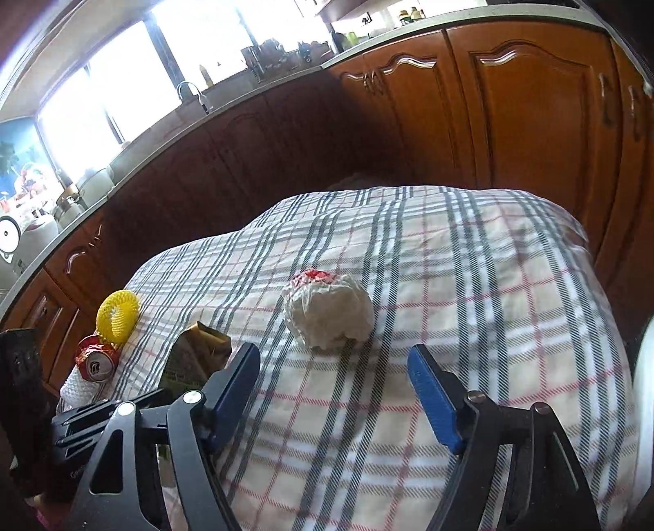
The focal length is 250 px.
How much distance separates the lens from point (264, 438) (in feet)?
0.467

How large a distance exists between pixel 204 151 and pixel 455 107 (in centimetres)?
118.6

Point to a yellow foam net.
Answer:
(117, 317)

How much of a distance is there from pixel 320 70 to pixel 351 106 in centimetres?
31.0

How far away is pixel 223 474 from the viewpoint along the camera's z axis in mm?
126

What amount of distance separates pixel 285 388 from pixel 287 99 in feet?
4.606

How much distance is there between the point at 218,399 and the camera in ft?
0.244

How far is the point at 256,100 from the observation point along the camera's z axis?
1.030 meters

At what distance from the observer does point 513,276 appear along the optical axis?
0.481 feet

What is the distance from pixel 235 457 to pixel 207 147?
1393 mm

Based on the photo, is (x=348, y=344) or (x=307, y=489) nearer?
(x=307, y=489)

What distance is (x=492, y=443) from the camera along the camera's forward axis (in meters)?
0.050

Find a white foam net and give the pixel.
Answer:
(78, 388)

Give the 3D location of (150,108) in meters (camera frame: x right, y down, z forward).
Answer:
(-1.366, -1.286, 1.173)

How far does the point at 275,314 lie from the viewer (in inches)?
8.76

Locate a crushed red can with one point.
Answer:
(96, 362)

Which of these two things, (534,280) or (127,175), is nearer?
(534,280)

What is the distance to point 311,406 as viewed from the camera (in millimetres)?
151

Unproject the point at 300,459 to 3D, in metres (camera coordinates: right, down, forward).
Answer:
(-0.020, 0.110, 0.125)

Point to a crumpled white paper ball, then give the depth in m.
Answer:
[329, 304], 0.150 m
